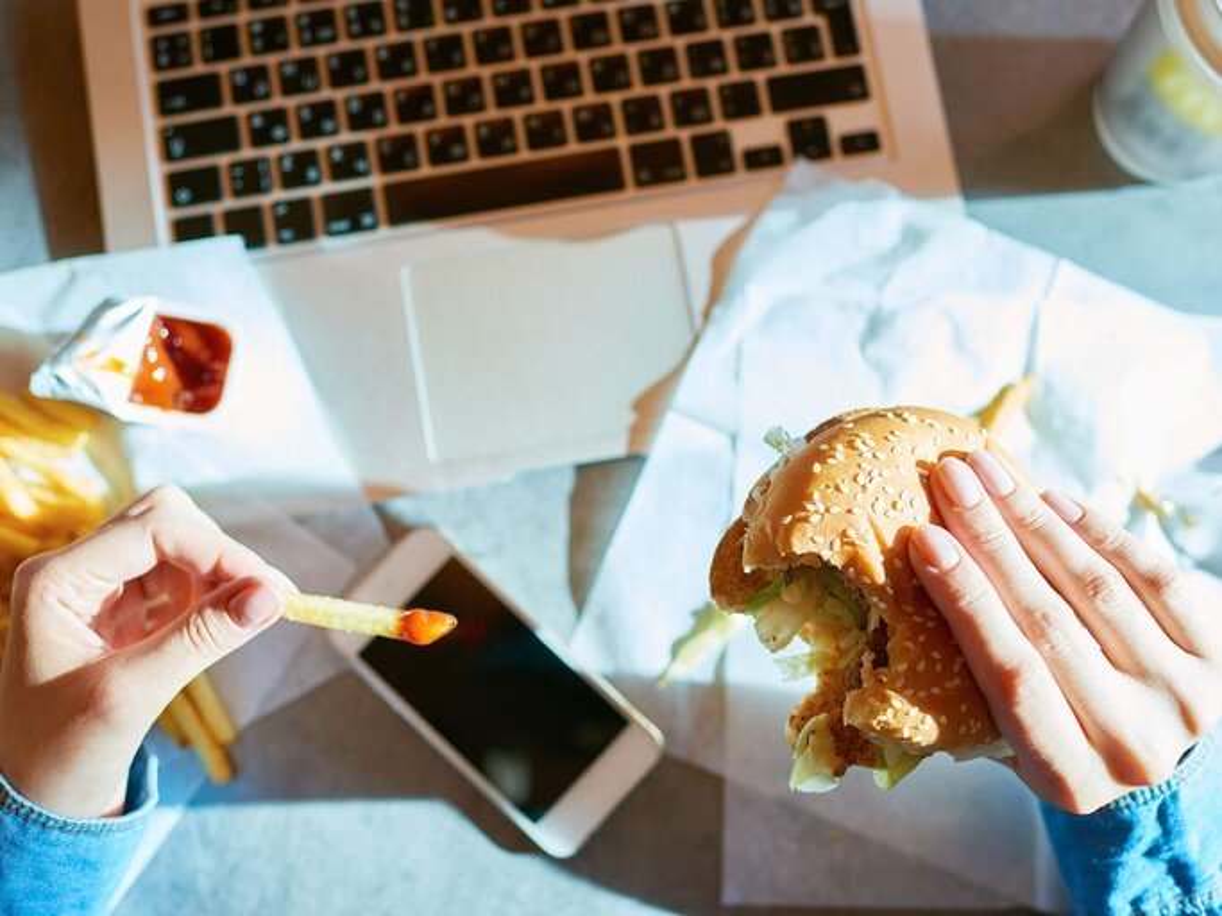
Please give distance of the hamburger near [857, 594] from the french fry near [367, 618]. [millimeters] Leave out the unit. 153
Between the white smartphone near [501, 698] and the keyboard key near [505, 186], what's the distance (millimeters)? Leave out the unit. 189
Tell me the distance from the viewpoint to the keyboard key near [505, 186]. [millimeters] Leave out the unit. 607
